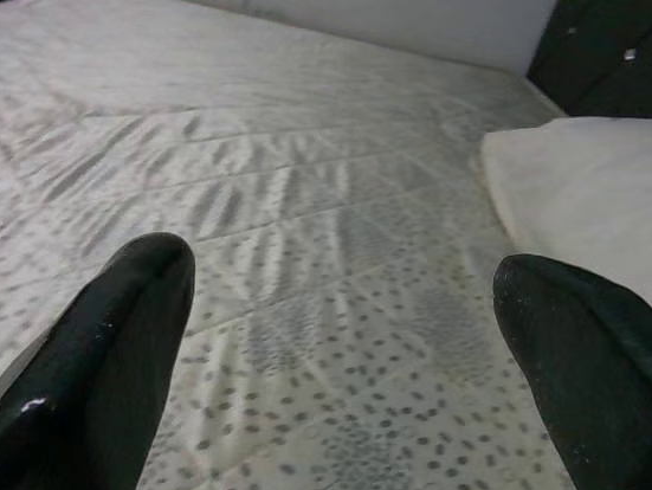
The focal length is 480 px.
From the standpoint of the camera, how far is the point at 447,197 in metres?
0.620

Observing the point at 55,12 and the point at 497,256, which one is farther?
the point at 55,12

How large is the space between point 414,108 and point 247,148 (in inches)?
16.30

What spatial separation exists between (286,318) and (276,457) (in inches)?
4.49

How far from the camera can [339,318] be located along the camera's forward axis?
1.263ft

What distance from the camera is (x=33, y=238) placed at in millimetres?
388

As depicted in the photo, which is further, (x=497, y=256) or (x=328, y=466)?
(x=497, y=256)

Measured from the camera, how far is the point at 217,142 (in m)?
0.606

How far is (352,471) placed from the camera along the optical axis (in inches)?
11.10

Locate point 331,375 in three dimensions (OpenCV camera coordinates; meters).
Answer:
(0.004, 0.091, 0.336)

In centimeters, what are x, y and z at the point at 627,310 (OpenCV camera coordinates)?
(4.5, 1.0, 7.1)

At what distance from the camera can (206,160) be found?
1.842ft

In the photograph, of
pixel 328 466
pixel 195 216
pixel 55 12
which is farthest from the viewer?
pixel 55 12

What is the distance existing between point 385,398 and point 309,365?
0.057m

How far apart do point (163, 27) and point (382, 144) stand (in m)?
0.604

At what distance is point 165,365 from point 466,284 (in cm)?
41.3

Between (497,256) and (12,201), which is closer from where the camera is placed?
(12,201)

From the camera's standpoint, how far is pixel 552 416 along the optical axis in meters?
0.083

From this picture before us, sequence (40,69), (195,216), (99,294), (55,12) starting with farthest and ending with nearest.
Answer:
(55,12) > (40,69) > (195,216) > (99,294)

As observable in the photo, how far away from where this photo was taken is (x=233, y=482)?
26.2 cm

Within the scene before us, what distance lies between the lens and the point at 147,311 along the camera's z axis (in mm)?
75

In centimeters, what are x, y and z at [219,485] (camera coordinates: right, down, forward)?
(-5.8, 13.0, 25.9)

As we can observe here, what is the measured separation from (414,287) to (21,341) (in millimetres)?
312
